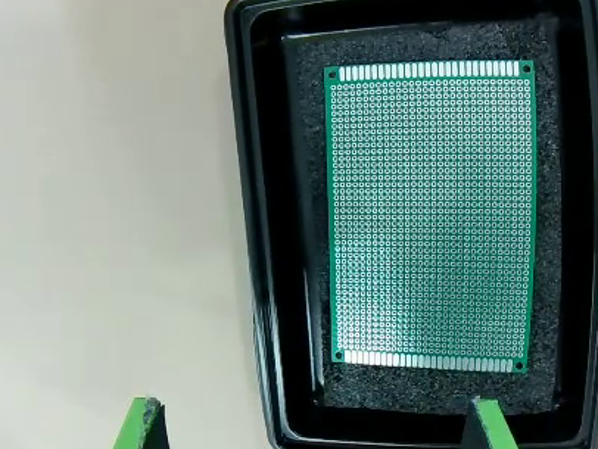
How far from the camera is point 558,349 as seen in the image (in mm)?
192

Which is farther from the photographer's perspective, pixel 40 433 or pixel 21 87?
pixel 40 433

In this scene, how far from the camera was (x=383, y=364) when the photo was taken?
0.712ft

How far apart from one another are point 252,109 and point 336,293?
0.08 meters

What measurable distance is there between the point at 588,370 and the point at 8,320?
314 mm

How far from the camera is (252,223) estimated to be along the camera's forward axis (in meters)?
0.20

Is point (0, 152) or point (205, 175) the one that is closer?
point (205, 175)

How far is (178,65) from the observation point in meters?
0.23

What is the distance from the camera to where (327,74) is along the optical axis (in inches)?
8.08

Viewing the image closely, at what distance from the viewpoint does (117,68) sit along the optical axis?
0.797ft

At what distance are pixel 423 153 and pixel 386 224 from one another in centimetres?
3.2

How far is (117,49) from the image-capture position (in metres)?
0.24

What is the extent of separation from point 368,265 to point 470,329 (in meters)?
0.05

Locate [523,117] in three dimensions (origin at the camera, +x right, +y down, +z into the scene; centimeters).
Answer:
(8.4, -4.1, 18.5)

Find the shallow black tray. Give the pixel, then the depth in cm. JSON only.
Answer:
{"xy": [254, 231], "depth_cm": 20.2}

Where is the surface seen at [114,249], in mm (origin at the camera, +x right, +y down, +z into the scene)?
(-94, 12, 259)

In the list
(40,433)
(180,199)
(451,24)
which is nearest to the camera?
(451,24)

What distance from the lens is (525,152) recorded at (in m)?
0.19
